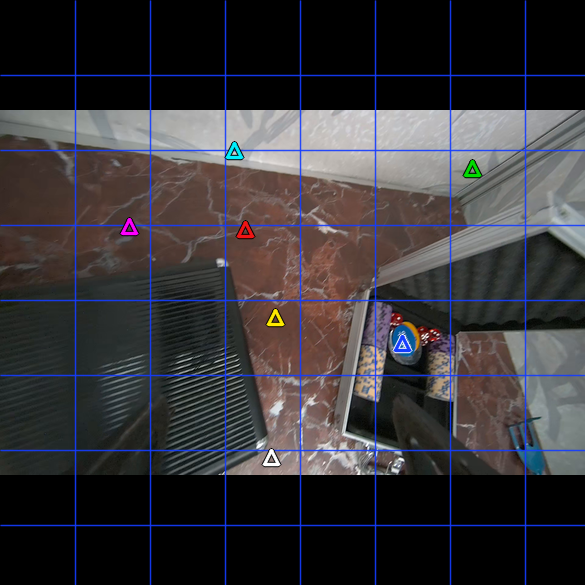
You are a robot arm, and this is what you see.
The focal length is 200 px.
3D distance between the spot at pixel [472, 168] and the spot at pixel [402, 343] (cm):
47.5
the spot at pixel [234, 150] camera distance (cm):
36.4
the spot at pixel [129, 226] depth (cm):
27.7
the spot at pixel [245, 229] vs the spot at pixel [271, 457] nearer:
spot at pixel [271, 457]
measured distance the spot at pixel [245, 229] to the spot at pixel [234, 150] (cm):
14.7
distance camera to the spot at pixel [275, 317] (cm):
31.3
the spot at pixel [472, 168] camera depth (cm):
50.2
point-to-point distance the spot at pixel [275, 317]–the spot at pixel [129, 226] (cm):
23.2
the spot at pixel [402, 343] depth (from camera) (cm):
34.3
